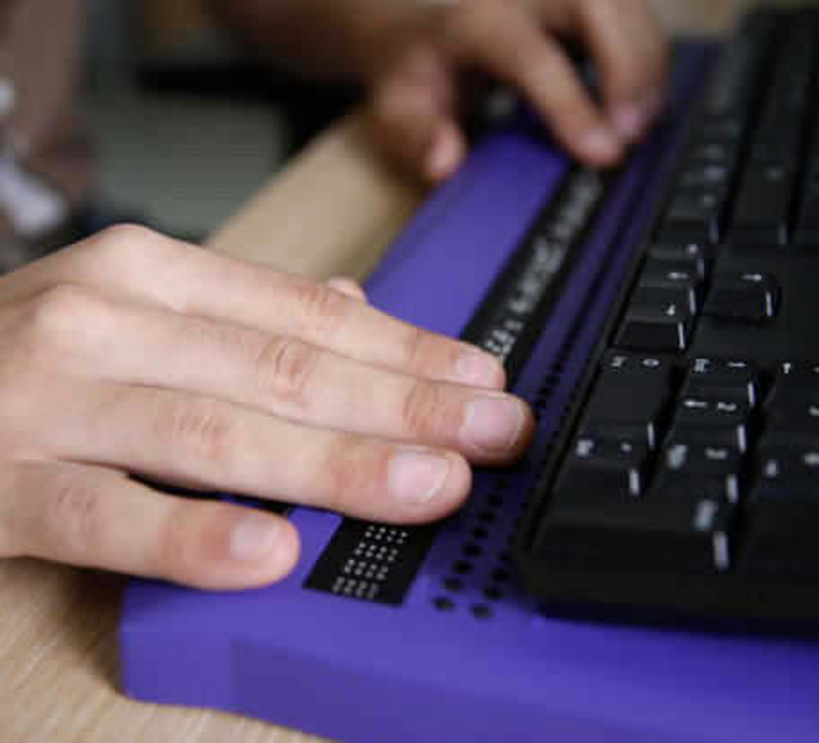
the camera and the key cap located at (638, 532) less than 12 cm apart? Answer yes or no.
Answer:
No
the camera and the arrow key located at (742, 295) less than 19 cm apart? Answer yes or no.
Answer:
No
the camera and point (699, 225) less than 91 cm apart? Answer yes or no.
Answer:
Yes
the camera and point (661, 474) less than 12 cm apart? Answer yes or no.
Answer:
No
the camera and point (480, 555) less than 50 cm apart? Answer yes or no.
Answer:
Yes
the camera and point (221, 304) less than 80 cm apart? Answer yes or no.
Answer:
Yes
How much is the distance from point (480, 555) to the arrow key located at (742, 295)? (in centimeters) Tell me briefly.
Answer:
9.1 cm or so.
